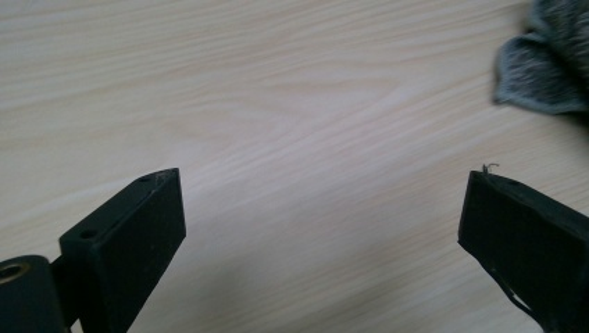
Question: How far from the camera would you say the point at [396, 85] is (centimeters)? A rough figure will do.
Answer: The depth is 17 cm.

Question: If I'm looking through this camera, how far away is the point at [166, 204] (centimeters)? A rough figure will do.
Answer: 8 cm.

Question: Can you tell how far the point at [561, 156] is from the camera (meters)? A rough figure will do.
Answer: Depth: 0.14 m.

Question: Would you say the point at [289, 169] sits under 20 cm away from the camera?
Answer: Yes.

